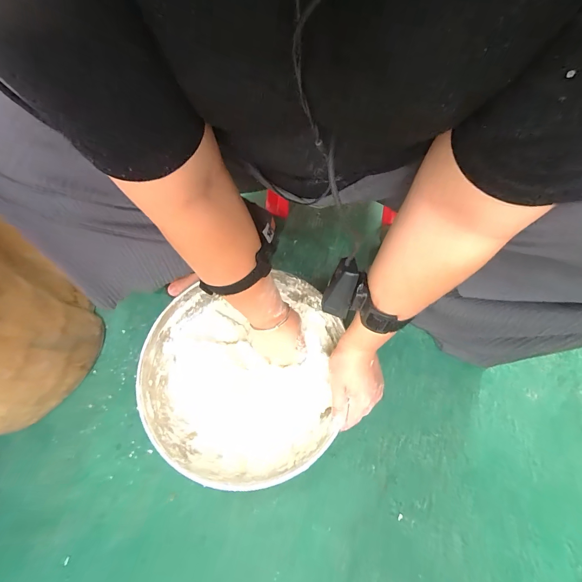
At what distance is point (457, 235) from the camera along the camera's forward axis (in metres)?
0.239

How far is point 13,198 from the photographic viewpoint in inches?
12.20

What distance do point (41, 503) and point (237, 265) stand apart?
50.4cm

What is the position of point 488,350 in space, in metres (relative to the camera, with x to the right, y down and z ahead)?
(0.266, 0.080, 0.414)

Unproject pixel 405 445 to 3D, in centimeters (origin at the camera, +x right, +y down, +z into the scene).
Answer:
(17.2, 23.2, 46.1)

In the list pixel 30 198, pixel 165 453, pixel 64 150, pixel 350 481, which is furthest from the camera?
pixel 350 481

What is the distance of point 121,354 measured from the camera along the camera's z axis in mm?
550

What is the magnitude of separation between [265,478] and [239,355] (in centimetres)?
19.4

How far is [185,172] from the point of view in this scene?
0.221 m

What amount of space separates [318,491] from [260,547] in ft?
0.349

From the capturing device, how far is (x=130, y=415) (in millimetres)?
510

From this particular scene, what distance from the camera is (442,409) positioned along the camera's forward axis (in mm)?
475

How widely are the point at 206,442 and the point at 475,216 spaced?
1.526ft

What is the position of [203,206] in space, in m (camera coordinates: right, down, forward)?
(-0.072, -0.069, 0.252)

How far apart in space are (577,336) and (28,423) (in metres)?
0.744

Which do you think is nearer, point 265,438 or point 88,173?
point 88,173

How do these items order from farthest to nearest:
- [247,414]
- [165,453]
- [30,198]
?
[247,414], [165,453], [30,198]

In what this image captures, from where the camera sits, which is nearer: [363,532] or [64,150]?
[64,150]

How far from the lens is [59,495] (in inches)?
18.70

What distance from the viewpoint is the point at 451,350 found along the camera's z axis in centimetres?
48.5

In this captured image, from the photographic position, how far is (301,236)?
618mm

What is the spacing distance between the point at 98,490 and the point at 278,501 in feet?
0.909
